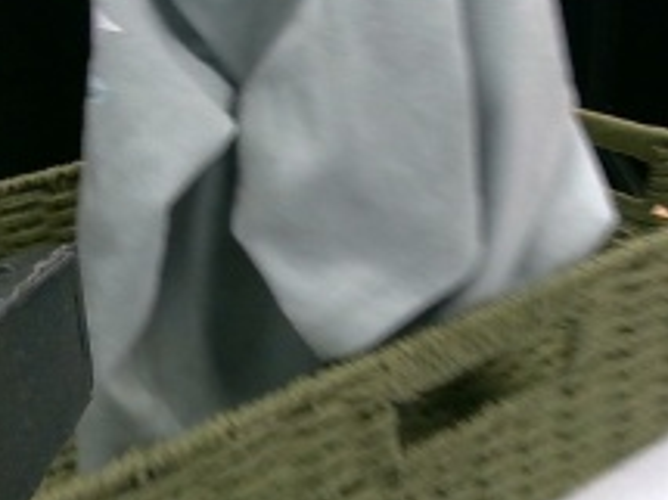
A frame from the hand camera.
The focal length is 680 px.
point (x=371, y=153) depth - 21.0 cm
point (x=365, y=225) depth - 21.7 cm
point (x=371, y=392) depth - 21.8 cm
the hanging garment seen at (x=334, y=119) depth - 20.6 cm
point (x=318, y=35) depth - 20.2 cm
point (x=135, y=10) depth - 21.4 cm
